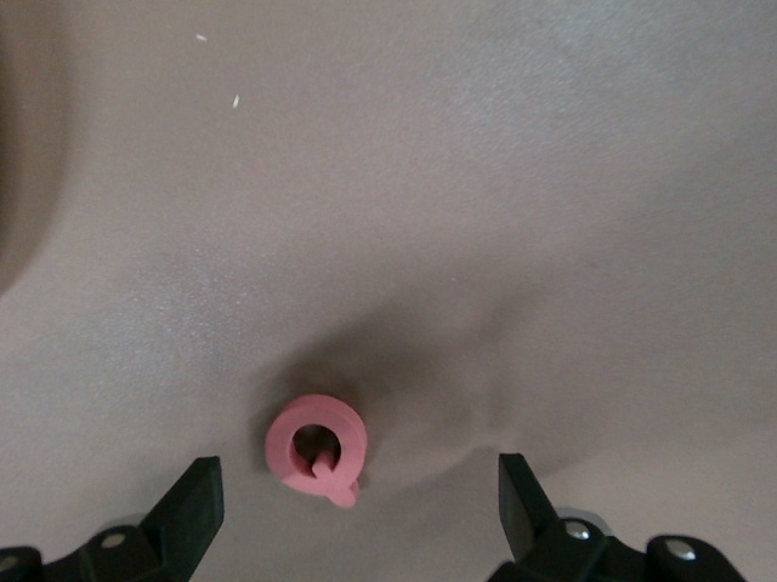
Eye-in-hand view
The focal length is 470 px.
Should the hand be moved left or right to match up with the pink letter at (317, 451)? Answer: left
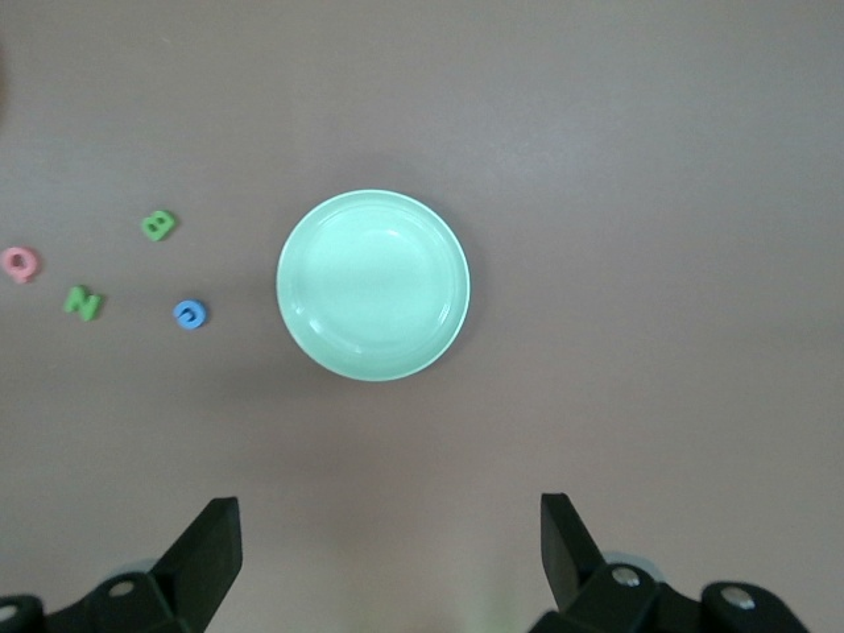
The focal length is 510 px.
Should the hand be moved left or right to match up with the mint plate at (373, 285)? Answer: left
